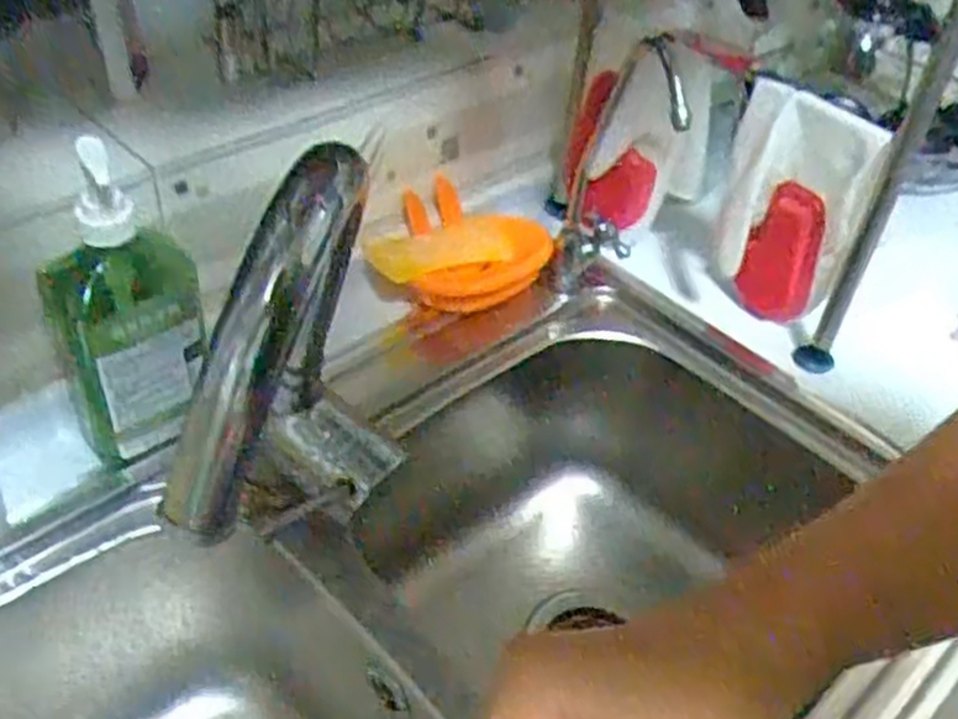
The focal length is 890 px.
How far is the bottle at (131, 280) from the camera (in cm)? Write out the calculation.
Edges: (77, 138), (176, 436)
Physical span ~ 18.2 cm
Span in pixels = sqrt((176 - 77)**2 + (436 - 138)**2) = 314 px
Distance from the camera = focal length * physical span / span in pixels = 890 * 18.2 / 314 = 51.6 cm
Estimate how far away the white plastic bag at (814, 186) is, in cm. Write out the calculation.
Edges: (828, 100), (749, 314)
Physical span ~ 17.0 cm
Span in pixels = sqrt((828 - 749)**2 + (314 - 100)**2) = 228 px
Distance from the camera = focal length * physical span / span in pixels = 890 * 17.0 / 228 = 66.4 cm
